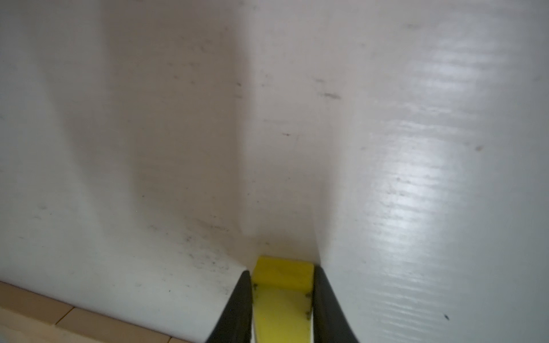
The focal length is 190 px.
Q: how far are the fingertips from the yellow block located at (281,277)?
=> Approximately 9 mm
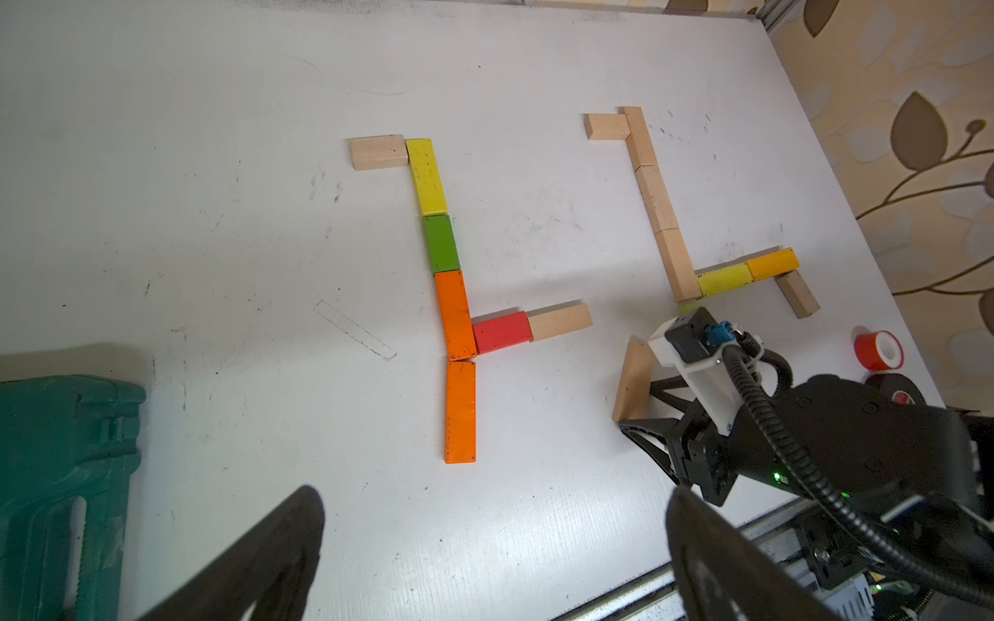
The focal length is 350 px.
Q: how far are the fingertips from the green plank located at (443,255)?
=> Approximately 298 mm
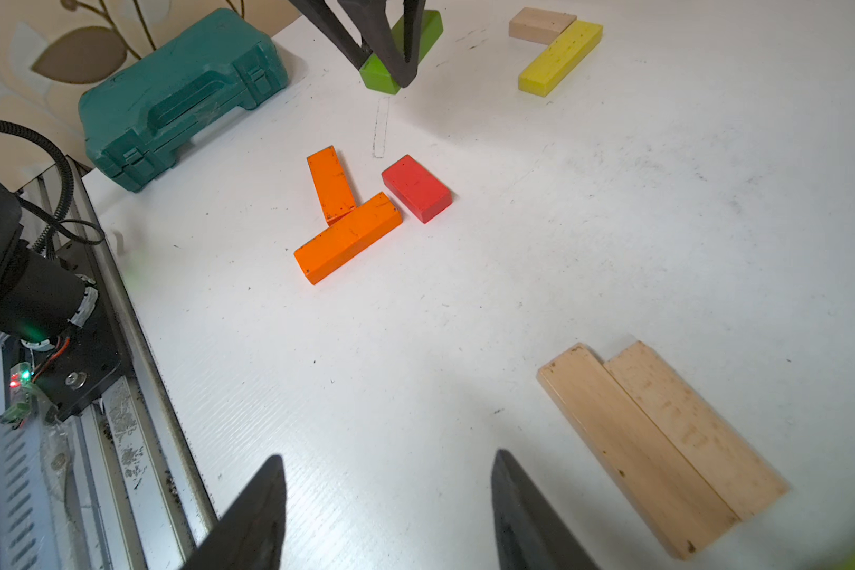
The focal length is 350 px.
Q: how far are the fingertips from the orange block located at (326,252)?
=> Approximately 204 mm
